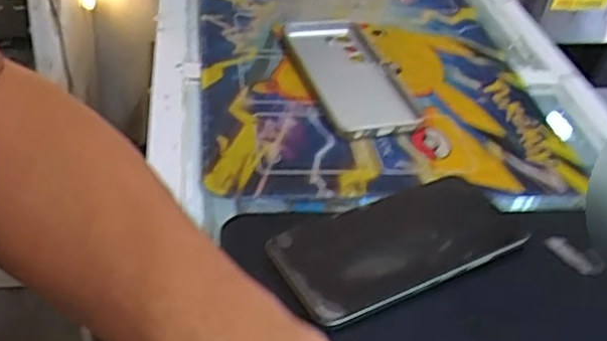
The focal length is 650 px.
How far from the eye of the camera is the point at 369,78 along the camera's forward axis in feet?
1.918

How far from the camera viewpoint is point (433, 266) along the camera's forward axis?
15.92 inches

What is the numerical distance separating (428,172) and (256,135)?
0.446 feet

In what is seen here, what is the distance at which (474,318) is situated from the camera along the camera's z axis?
0.394m

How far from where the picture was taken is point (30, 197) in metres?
0.282

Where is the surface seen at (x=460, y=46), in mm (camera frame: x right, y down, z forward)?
(160, -126, 658)

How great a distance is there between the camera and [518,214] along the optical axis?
472 mm

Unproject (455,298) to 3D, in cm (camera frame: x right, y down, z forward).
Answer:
(9.3, 7.8, 40.1)

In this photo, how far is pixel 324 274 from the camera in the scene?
388 mm

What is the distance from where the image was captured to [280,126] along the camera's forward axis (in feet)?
1.703

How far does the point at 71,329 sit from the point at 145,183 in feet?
4.506

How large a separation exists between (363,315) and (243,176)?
0.476 ft

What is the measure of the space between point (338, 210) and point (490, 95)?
8.91 inches

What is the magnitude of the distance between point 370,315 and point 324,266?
0.040 metres

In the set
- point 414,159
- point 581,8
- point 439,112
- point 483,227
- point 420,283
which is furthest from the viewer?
point 581,8

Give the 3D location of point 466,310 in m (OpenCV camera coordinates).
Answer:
(0.099, 0.085, 0.397)

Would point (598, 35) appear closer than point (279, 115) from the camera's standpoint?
No

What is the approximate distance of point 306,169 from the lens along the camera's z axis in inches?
18.83

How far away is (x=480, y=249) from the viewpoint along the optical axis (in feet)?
1.394

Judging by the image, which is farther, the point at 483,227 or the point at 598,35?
the point at 598,35

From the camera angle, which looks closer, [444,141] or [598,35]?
[444,141]

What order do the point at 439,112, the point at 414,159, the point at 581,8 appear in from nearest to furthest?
1. the point at 414,159
2. the point at 439,112
3. the point at 581,8

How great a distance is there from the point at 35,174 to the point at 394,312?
21.3cm
